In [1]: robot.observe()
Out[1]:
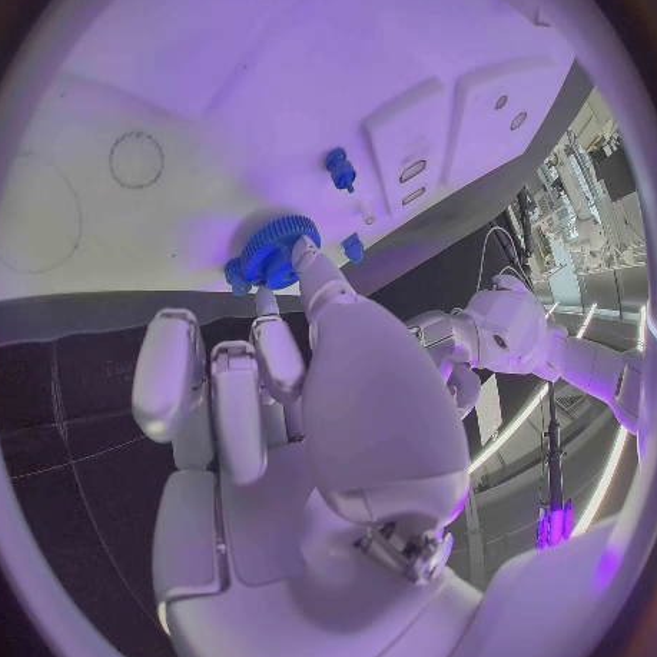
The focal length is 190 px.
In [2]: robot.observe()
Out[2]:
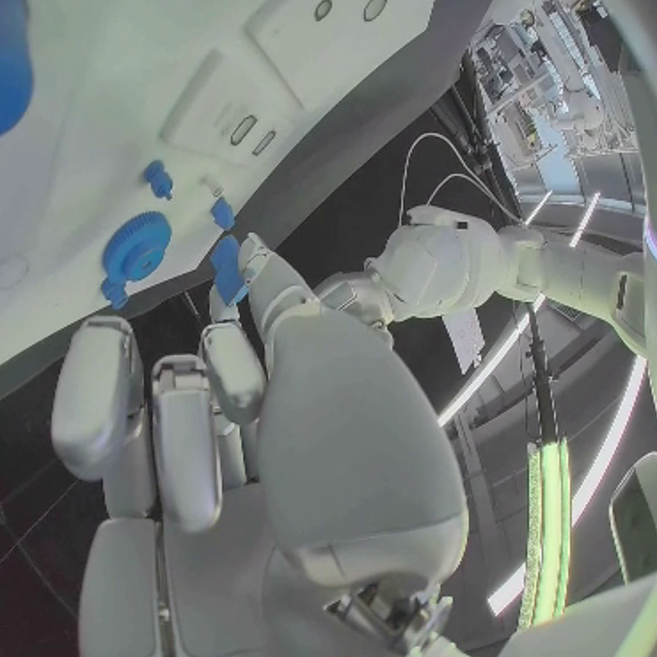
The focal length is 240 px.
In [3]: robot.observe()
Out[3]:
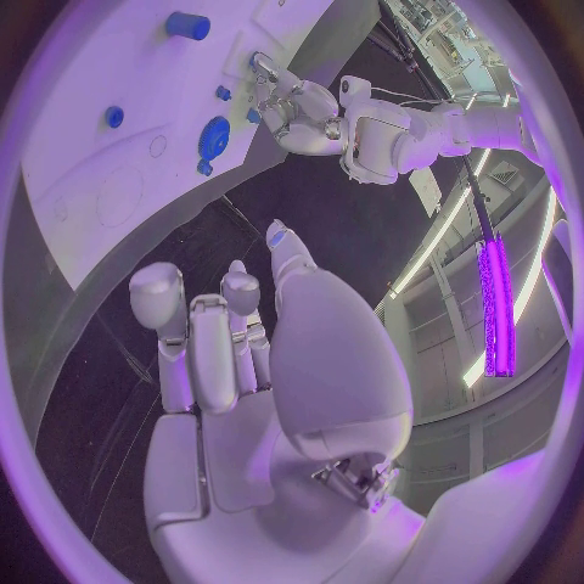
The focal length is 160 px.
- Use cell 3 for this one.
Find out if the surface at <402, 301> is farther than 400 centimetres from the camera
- No.
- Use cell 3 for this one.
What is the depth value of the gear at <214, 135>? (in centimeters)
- Roughly 18.4 centimetres.
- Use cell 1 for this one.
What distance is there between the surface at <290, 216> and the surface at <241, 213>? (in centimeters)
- About 3.4 centimetres, straight-line.
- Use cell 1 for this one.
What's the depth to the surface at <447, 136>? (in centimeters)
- About 9.9 centimetres.
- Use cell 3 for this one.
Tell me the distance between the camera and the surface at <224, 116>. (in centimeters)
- Close to 18.8 centimetres.
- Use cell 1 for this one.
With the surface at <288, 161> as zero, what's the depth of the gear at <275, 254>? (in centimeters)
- Close to 4.0 centimetres.
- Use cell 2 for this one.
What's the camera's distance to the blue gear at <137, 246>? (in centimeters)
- It's roughly 13.4 centimetres from the lens.
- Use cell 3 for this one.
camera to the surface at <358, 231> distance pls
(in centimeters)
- That's 95.6 centimetres.
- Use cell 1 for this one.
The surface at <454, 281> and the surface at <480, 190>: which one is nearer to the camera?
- Pretty sure it's the surface at <480, 190>.
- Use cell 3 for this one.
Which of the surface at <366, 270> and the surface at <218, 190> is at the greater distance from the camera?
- the surface at <366, 270>
